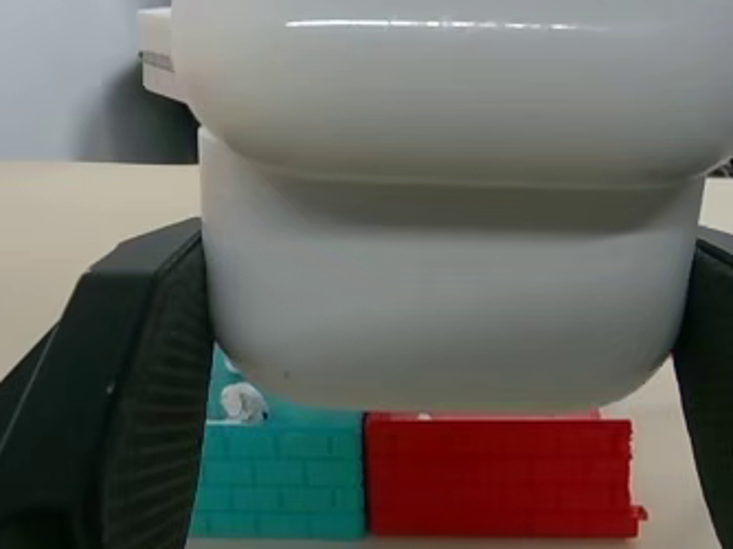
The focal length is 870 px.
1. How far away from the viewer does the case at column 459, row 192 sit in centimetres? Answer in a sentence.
The camera depth at the case at column 459, row 192 is 8.2 cm.
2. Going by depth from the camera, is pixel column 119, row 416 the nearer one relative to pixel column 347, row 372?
Yes.
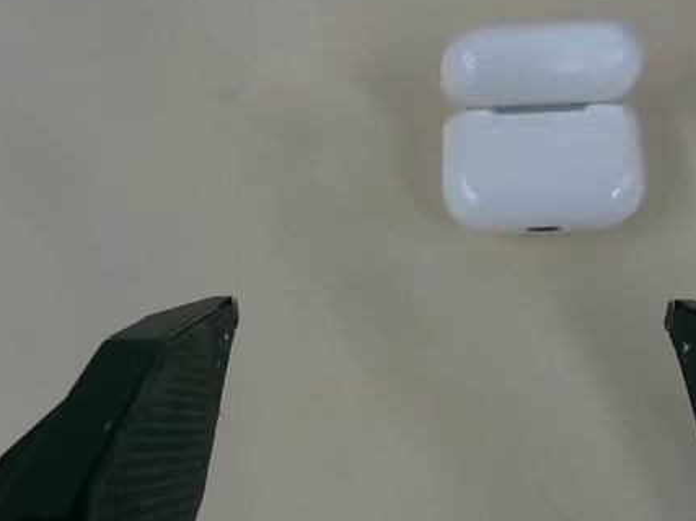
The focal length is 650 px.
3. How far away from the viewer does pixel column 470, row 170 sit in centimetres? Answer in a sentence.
The camera depth at pixel column 470, row 170 is 16.7 cm.
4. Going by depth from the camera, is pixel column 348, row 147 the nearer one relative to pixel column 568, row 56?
No.
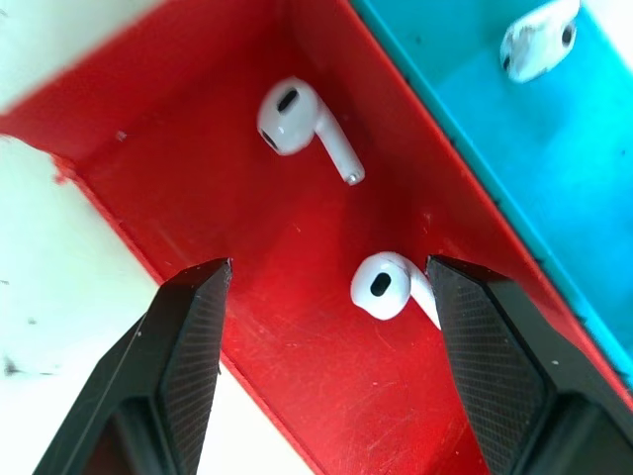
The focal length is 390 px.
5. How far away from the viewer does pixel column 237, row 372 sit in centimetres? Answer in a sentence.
The camera depth at pixel column 237, row 372 is 12.8 cm.
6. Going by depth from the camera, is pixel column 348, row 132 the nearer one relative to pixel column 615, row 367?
No.
